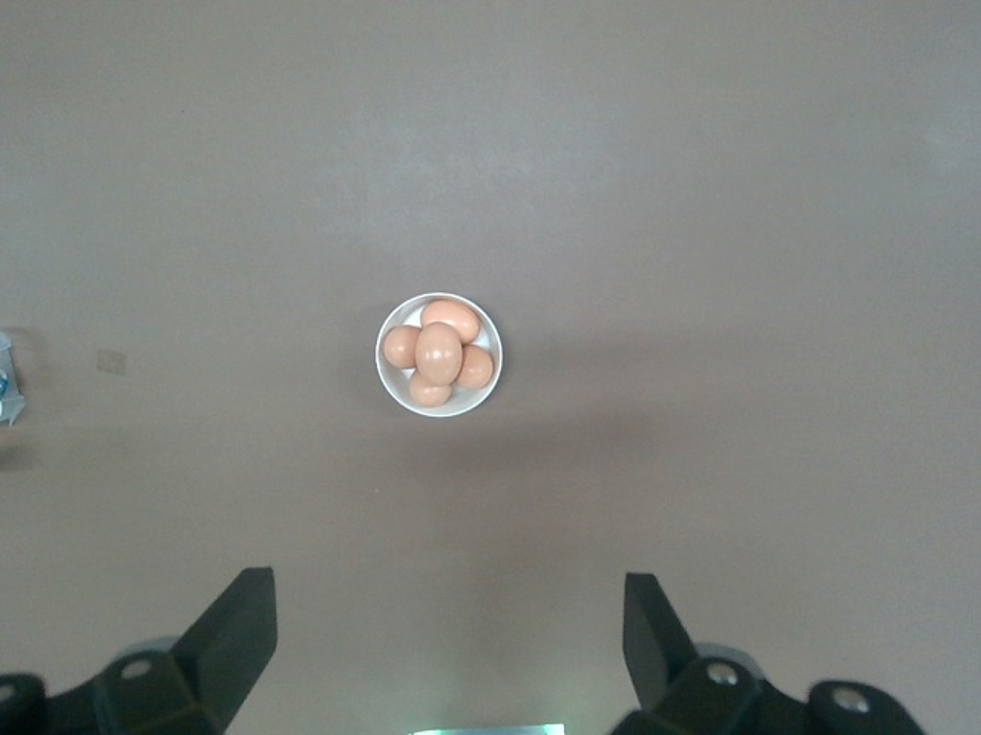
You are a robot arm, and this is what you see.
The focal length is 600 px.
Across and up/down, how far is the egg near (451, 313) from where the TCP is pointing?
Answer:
2.5 centimetres to the left, 6.7 centimetres up
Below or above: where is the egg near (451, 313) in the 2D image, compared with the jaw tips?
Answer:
above
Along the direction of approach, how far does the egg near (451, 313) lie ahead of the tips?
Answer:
39.8 centimetres
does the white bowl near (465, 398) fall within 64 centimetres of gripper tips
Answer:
yes
